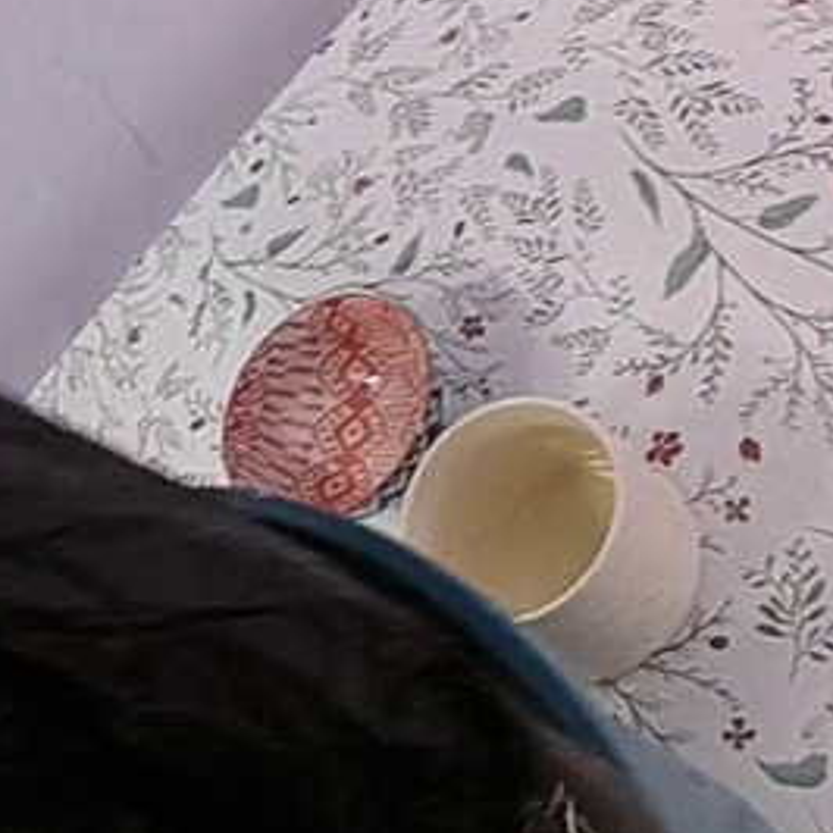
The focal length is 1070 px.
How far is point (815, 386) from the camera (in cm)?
41.3
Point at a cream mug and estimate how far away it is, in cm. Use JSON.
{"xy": [549, 524], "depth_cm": 43.8}
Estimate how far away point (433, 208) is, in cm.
58.9
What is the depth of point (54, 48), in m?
0.686
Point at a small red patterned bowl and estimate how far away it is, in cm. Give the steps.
Location: (333, 399)
Edge pixels: (242, 372), (426, 423)
Span in the image = √((426 − 242)² + (423 − 372)²) = 191 px
Physical span ≈ 9.8 cm
Distance from the camera = focal length × physical span ÷ span in the image = 1070 × 9.8 ÷ 191 = 54.9 cm
